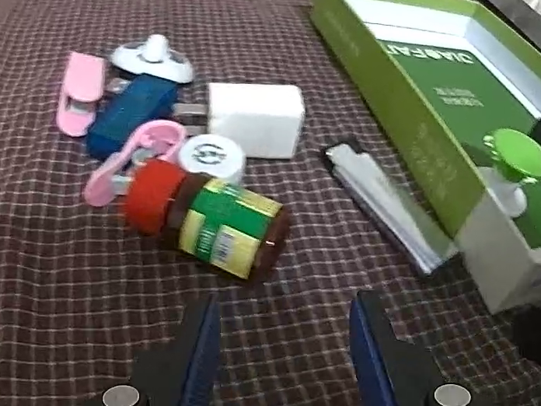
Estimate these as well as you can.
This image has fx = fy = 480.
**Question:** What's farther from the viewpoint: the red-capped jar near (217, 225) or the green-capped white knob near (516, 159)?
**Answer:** The green-capped white knob

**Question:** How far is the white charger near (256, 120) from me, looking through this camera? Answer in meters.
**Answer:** 0.20 meters

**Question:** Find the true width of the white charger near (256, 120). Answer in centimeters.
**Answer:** 4 centimeters

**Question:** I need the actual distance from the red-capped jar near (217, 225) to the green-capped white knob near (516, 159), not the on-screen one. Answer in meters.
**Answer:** 0.14 meters

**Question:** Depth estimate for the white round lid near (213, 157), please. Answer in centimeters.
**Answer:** 19 centimeters

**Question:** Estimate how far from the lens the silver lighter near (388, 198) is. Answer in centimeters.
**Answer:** 20 centimeters

